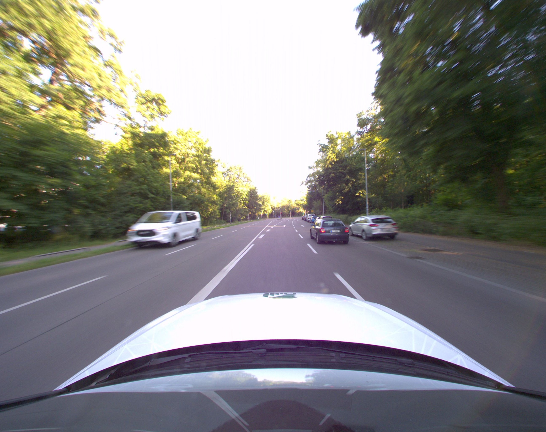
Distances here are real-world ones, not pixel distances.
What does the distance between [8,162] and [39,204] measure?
273cm

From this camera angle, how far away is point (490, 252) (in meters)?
7.24

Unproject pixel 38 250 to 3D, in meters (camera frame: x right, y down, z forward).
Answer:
(-12.51, 1.82, 10.70)

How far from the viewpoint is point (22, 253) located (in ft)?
31.9

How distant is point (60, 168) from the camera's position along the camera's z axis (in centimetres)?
1063

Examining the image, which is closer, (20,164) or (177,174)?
(20,164)

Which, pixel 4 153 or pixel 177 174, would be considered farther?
pixel 177 174

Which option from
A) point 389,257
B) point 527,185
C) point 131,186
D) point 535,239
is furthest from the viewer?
point 527,185

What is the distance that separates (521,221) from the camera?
8.50 meters

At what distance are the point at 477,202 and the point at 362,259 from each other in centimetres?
1047

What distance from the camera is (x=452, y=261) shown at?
6372 mm

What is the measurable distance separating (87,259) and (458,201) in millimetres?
21239

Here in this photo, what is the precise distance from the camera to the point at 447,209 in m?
14.5

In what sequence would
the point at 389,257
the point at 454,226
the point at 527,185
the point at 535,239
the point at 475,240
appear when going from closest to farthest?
the point at 389,257
the point at 535,239
the point at 475,240
the point at 454,226
the point at 527,185

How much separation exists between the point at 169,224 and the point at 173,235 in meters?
0.65

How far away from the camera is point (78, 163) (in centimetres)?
1165

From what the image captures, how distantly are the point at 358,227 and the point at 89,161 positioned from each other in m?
17.0

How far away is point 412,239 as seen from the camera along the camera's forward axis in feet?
37.6

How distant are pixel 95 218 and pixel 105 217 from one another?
75.3 inches

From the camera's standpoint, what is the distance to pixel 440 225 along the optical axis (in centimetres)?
1276

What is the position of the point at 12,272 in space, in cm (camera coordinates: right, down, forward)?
(-771, 166, 597)

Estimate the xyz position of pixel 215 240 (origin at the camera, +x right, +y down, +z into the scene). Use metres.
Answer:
(-3.94, 1.61, 13.03)

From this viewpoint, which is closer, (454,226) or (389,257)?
(389,257)
